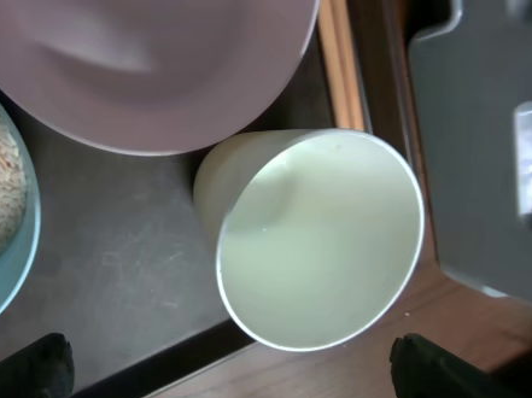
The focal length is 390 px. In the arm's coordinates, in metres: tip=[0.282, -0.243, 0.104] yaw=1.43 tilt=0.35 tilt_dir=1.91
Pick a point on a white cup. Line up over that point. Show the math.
White cup: at (307, 194)
Going straight down, the gripper lands at: (161, 222)
Offset right in the image ≈ 0.065 m
Offset up in the image ≈ 0.016 m
Image right, in the arm's axes = (cos(yaw), sin(yaw)) = (cos(1.43), sin(1.43)) = (0.140, 0.990)
Image up, in the arm's axes = (-sin(yaw), cos(yaw)) = (-0.990, 0.140)
Move = offset right * image right + offset up * image up = 0.065 * (0.140, 0.990) + 0.016 * (-0.990, 0.140) = (-0.007, 0.067) m
Target = tip + move = (0.282, -0.243) + (-0.007, 0.067) = (0.275, -0.176) m
Distance to move = sqrt((-0.007)^2 + 0.067^2) = 0.067 m
Already lined up (within 0.02 m)? 0.067 >= 0.02, so no
